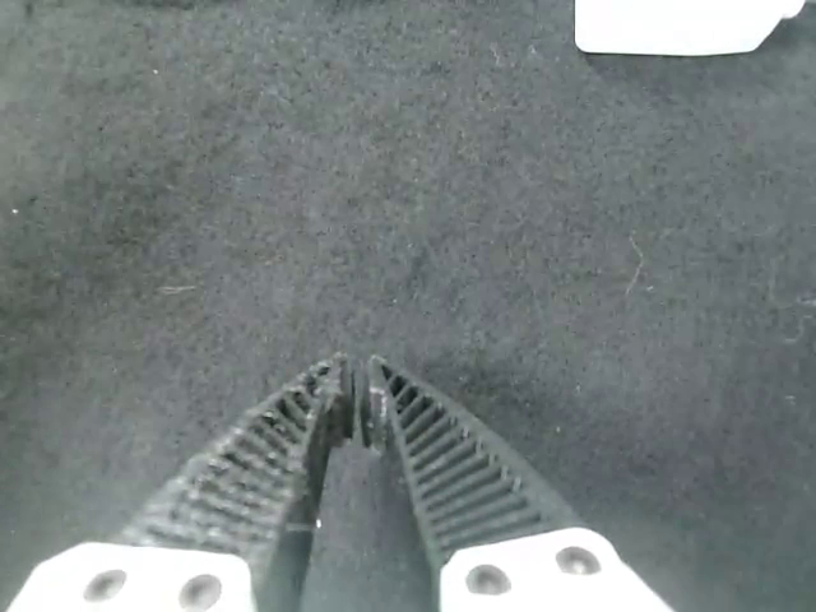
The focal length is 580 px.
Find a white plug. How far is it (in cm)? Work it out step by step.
Position in the image: (675, 26)
Opposite edges: (575, 28), (774, 28)
Size in the image = 774 - 575 = 199 px
Actual size ~ 4.9 cm
Depth = focal length * actual size / size in the image = 580 * 4.9 / 199 = 14.3 cm
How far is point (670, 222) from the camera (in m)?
0.145
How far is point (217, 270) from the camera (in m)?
0.149
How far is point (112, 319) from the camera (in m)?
0.147
